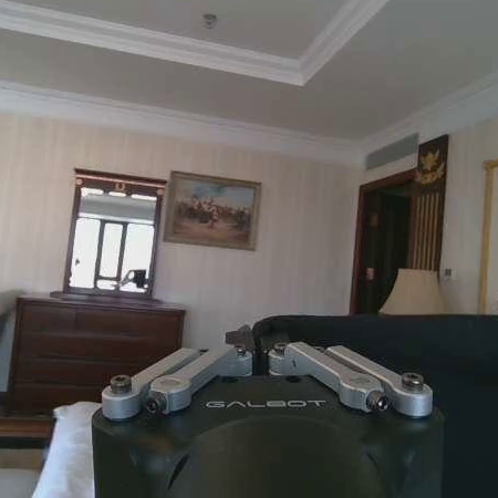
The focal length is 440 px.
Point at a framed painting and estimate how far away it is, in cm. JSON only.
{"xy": [213, 211], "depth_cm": 377.8}
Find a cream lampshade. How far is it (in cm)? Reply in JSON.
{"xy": [415, 292], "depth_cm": 263.8}
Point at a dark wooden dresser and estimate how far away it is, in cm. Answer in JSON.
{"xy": [95, 349], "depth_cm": 306.8}
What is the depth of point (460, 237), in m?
2.730
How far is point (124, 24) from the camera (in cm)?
263.2
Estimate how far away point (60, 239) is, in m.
3.500
